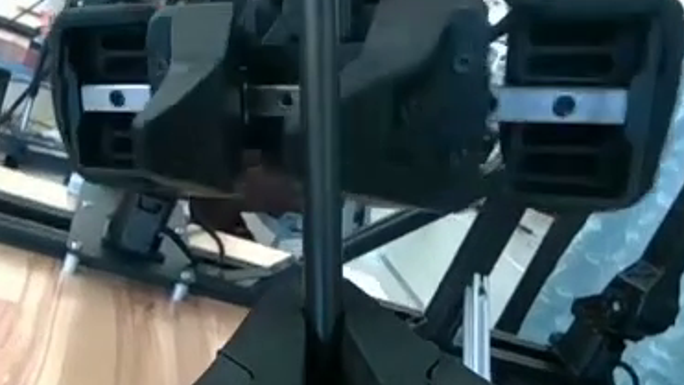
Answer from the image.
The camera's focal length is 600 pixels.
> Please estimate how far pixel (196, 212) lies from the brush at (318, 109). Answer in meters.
About 0.615 meters.
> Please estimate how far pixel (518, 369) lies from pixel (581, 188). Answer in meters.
About 0.630 meters.
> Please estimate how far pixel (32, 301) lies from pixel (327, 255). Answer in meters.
About 0.453 meters.
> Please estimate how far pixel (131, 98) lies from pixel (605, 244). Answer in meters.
About 2.388 meters.
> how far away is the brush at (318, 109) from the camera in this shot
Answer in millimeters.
About 93 millimeters.
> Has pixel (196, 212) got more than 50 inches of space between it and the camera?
No.
